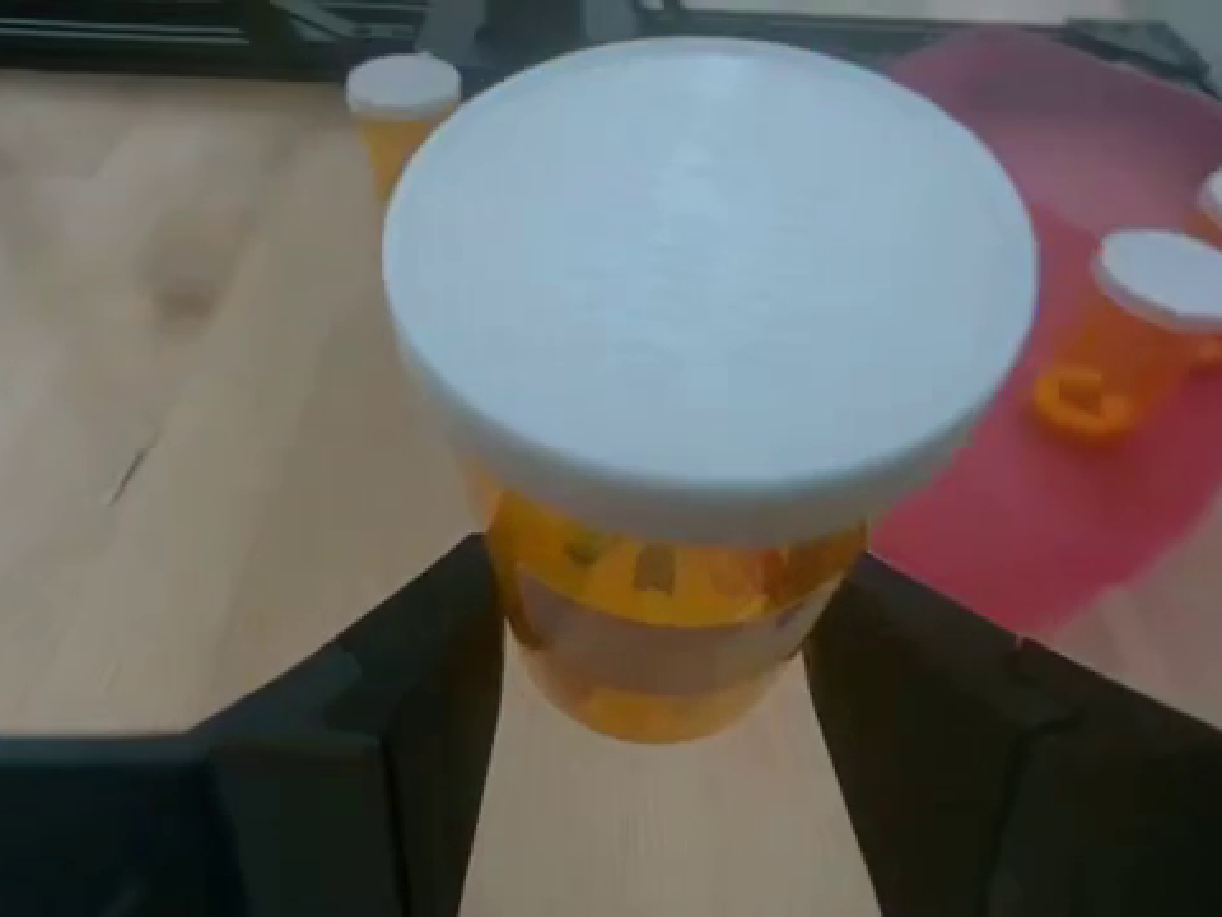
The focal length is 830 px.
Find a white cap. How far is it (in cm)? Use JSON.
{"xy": [709, 240], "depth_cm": 5.8}
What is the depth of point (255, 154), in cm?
42.9
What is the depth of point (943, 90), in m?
0.39
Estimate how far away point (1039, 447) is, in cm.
30.3
